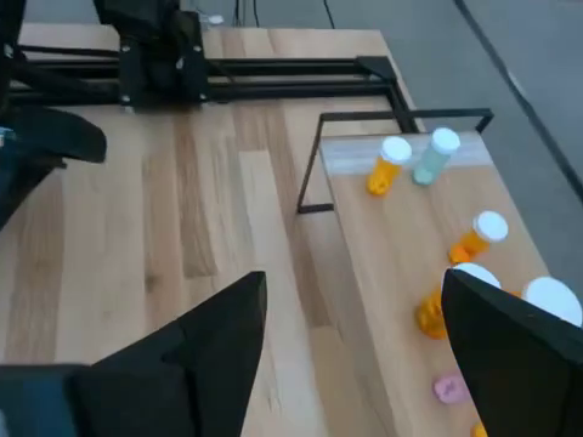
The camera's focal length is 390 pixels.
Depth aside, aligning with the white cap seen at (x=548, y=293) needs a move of 0.16 m to the right and 0.10 m down.
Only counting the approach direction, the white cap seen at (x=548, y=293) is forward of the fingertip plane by 0.16 m.
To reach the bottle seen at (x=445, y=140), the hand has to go right.
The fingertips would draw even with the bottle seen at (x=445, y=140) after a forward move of 0.27 m.
